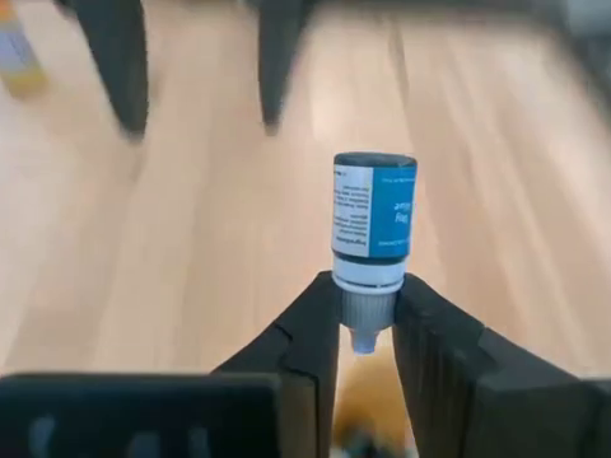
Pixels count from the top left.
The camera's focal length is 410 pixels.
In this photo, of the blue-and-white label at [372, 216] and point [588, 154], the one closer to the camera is the blue-and-white label at [372, 216].
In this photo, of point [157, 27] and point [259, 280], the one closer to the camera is point [259, 280].
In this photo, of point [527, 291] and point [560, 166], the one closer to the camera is point [527, 291].
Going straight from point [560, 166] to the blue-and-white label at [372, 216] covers 383 mm.
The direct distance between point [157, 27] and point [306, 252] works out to 323 mm.
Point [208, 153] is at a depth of 355 mm.
